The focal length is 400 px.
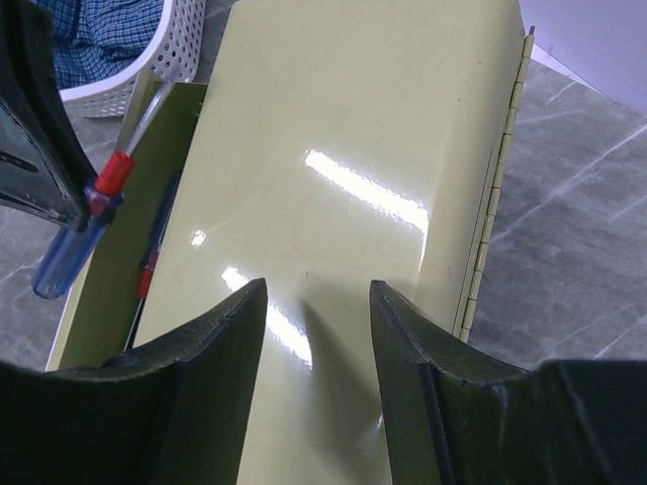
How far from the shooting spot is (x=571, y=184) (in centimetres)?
32.5

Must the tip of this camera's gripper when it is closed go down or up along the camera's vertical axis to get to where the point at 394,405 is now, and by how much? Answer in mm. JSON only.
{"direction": "down", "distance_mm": 21}

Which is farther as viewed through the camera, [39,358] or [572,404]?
[39,358]

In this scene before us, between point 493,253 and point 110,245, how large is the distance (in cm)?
29.8

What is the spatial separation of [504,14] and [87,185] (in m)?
0.218

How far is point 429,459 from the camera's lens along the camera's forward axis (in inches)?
2.58

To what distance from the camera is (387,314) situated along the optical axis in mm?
109

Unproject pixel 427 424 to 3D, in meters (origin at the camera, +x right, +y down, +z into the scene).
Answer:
(0.015, 0.029, 0.062)

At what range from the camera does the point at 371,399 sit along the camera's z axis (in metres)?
0.149

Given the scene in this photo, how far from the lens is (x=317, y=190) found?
17.1 cm

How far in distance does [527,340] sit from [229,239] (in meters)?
0.255

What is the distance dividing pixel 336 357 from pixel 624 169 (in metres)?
0.303

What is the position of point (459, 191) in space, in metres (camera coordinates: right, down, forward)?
(0.049, -0.019, 0.153)

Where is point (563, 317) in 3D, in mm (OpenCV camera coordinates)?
(183, 61, 311)

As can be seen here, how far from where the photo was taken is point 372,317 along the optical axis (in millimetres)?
146

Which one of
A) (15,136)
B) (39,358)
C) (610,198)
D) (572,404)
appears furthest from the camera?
(39,358)

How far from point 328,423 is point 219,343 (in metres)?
0.081

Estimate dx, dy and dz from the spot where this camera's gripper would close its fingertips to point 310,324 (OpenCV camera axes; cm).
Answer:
(-0.3, 1.6, 1.3)

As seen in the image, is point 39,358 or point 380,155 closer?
point 380,155

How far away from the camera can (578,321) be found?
0.308 meters

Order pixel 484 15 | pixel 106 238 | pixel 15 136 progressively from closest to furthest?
pixel 484 15 → pixel 15 136 → pixel 106 238

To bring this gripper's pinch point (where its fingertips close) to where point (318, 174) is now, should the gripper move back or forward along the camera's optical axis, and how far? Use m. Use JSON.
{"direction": "forward", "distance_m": 0.023}

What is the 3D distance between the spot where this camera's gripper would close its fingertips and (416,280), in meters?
0.037

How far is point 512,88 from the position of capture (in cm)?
17.5

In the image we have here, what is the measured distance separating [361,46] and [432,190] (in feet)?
0.242

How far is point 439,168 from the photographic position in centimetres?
15.3

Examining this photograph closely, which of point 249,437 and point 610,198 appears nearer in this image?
point 249,437
